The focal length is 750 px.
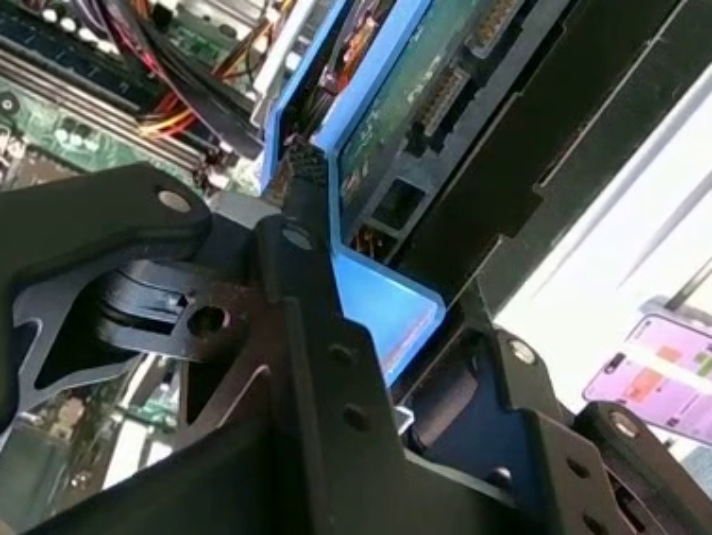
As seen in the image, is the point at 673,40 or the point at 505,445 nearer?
the point at 505,445

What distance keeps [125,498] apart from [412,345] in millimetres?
75

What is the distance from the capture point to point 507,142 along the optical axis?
5.15 inches

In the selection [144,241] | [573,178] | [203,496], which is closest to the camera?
[203,496]

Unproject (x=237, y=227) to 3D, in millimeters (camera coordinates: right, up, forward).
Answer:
(-19, 6, 117)

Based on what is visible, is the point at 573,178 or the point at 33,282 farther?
the point at 573,178

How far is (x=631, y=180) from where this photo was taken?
419mm

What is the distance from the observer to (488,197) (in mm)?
135

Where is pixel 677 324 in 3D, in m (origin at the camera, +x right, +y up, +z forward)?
(0.192, -0.034, 0.459)

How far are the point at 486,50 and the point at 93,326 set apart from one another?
0.076 m

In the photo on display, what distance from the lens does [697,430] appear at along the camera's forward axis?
50.5 centimetres

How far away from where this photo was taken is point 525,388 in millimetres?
115

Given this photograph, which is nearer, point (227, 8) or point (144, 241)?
point (144, 241)

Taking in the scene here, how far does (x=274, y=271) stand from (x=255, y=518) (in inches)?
1.60

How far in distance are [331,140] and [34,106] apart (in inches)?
10.51

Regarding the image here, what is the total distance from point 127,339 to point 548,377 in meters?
0.067

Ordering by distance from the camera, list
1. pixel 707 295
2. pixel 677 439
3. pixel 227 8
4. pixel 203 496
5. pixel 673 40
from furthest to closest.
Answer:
pixel 677 439 > pixel 707 295 > pixel 227 8 > pixel 673 40 > pixel 203 496

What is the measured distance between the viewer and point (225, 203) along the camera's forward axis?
0.397 feet

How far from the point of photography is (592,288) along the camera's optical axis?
45.4 centimetres

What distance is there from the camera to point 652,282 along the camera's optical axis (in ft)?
1.490

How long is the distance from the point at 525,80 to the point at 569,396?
0.399 m

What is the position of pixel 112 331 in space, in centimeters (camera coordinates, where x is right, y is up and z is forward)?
(-3.4, -0.9, 10.1)

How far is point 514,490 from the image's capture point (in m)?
0.093
